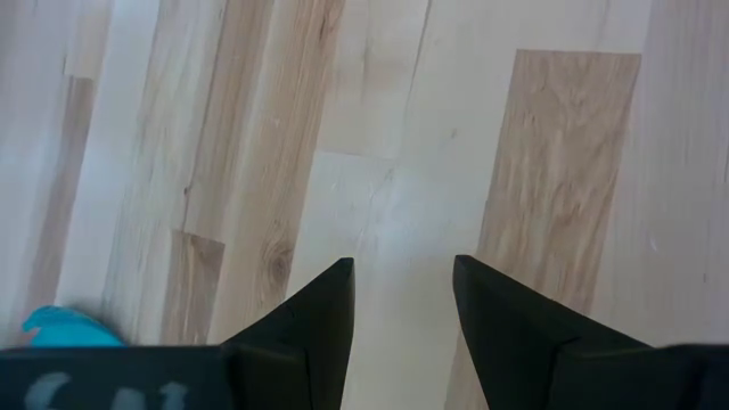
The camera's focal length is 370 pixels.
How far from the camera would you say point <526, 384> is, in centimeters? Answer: 6.6 centimeters
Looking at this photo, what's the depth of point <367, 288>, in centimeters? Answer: 17.4 centimeters
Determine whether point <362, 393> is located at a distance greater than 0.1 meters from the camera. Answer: yes
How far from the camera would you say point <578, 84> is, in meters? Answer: 0.150 meters
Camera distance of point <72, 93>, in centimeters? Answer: 25.6 centimeters
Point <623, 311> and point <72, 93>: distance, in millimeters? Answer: 348 millimeters
